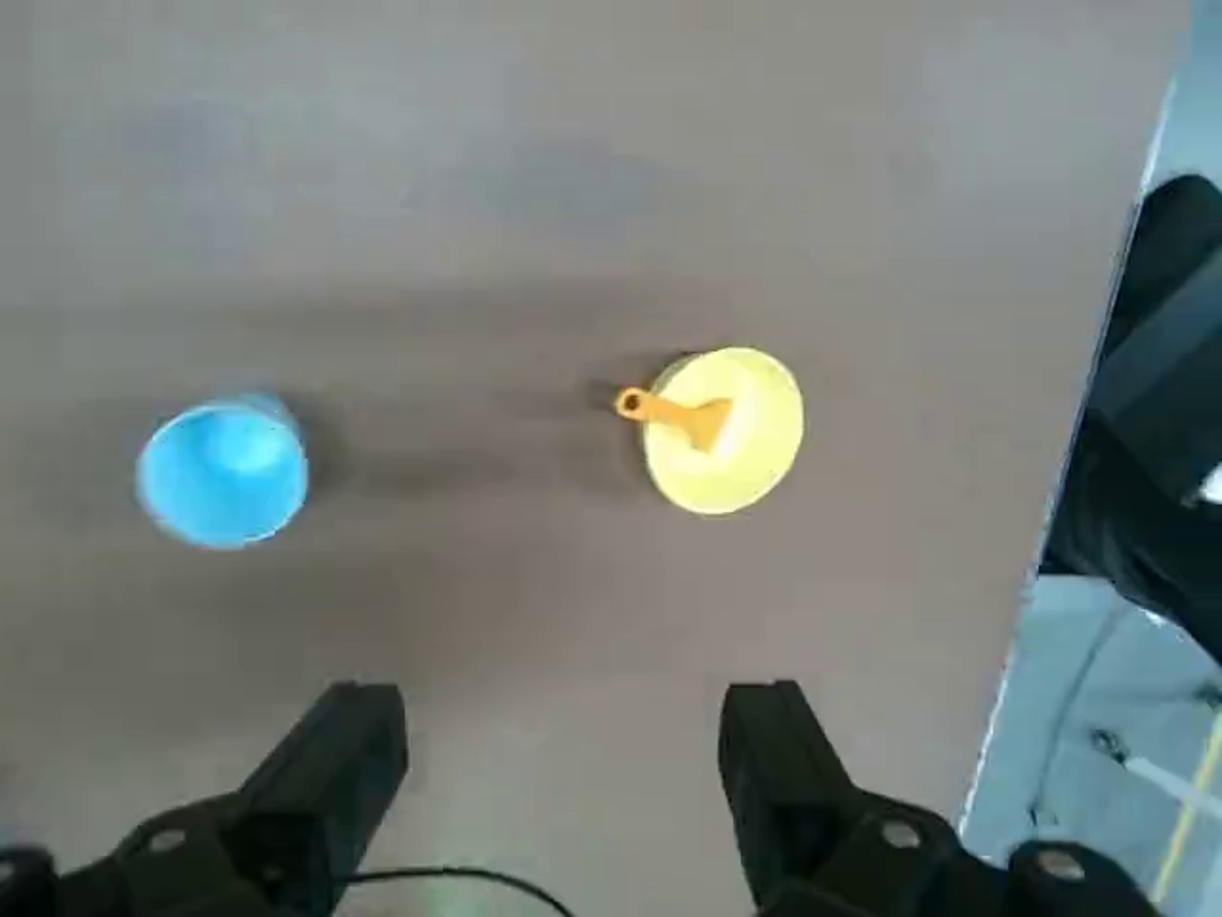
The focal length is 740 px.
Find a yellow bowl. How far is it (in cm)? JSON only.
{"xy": [718, 482], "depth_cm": 54.6}
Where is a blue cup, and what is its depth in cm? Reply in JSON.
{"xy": [222, 472], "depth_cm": 44.2}
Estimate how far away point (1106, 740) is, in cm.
216.4
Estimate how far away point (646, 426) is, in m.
0.492
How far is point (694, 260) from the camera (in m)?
0.506
